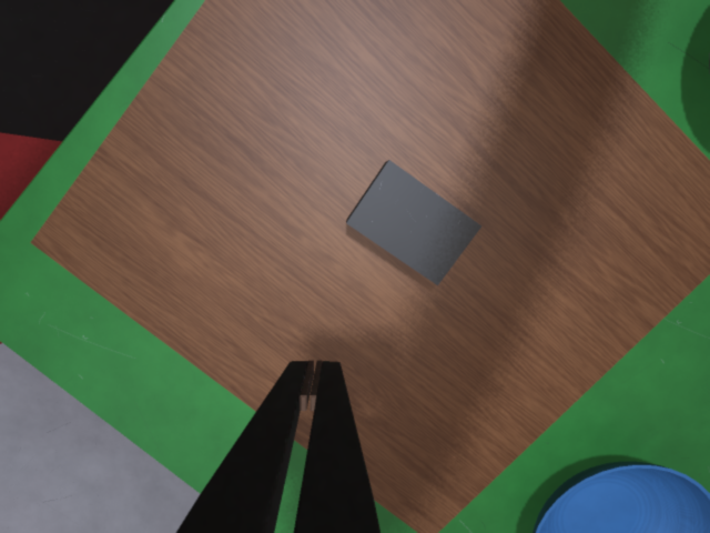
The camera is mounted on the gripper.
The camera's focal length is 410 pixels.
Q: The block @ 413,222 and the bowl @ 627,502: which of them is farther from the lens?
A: the bowl
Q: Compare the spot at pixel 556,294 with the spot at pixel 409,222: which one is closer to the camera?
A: the spot at pixel 409,222
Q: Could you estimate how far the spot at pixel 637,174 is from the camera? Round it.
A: 34 cm
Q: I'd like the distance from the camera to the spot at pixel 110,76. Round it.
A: 76 cm
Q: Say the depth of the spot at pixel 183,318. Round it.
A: 36 cm
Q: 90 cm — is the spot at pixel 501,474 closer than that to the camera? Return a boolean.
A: true
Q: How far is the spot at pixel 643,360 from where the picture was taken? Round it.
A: 38 cm
